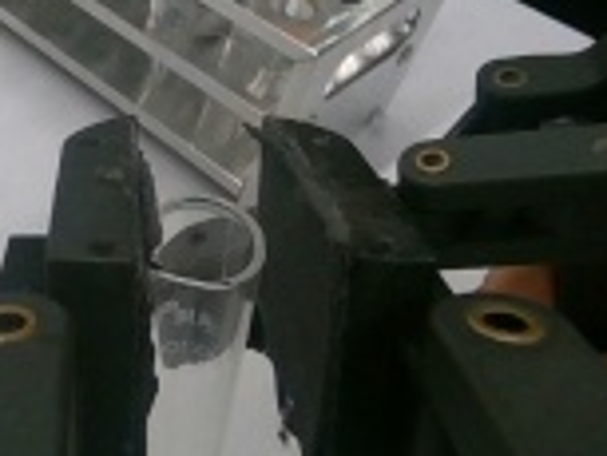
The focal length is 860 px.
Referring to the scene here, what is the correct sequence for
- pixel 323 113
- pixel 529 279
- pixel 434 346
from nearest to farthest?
1. pixel 434 346
2. pixel 529 279
3. pixel 323 113

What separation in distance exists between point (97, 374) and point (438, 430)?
0.03 m

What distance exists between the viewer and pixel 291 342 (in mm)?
97

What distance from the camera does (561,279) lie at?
161 mm

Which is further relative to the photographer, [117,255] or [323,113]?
[323,113]

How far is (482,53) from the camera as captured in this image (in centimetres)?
44.0

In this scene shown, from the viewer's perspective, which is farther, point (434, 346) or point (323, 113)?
point (323, 113)

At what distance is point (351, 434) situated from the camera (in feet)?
0.28

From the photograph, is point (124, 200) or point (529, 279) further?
point (529, 279)

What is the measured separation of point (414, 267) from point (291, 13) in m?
0.20

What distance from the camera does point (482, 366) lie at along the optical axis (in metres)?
0.07

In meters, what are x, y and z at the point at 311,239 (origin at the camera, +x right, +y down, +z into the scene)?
(0.000, 0.001, 0.091)

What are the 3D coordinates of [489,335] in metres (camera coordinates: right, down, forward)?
(0.015, 0.009, 0.076)

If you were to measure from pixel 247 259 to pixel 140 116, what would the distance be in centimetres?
20.9

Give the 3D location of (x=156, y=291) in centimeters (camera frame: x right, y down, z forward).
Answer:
(-1.6, 0.7, 9.4)

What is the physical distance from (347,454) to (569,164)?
0.216 feet

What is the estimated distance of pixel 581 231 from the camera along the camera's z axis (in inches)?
5.55

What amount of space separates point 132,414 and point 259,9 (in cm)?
20.2

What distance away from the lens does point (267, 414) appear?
254 millimetres

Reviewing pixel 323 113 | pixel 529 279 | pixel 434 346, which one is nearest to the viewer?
pixel 434 346

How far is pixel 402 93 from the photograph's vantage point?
393 mm

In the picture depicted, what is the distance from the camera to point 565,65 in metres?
0.14

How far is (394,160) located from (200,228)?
0.25m
